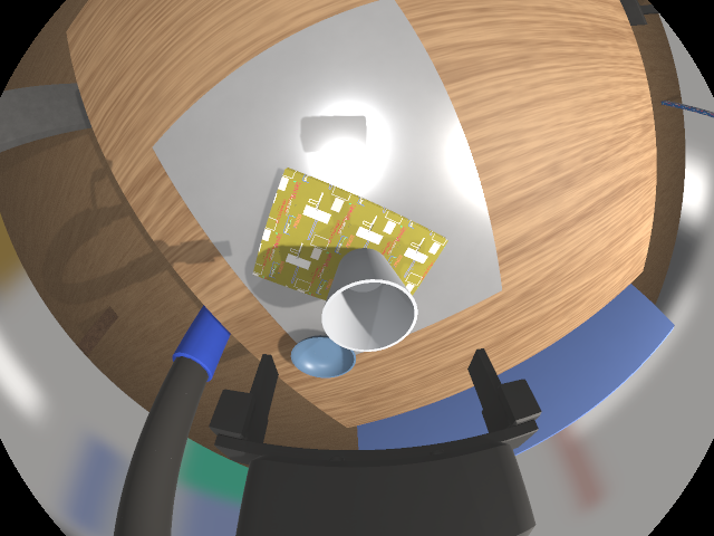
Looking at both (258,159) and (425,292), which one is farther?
(425,292)

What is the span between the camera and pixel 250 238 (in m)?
0.272

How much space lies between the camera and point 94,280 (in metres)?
1.295

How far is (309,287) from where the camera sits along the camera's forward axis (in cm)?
29.9

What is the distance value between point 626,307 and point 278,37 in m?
0.961

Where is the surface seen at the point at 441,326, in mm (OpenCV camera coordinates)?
(132, 91, 362)

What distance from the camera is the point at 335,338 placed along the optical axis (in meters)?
0.228

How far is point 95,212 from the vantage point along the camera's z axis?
1.024 meters

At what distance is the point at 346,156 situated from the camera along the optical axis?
0.767ft

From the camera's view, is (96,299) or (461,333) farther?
(96,299)

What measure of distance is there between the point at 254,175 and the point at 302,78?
0.376ft

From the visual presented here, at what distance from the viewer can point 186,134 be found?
0.663ft

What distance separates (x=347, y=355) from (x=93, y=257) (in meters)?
2.331

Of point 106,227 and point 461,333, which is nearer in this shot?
point 461,333

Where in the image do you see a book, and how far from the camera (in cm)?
[333, 231], 26.4 cm

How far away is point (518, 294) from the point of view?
13.45 inches

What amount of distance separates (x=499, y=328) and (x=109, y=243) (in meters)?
2.242

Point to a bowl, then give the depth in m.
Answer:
(322,357), 0.375 m

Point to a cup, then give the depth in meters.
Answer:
(367, 304), 0.285 meters

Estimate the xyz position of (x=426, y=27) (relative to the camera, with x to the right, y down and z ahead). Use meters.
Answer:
(0.073, -0.251, 0.161)
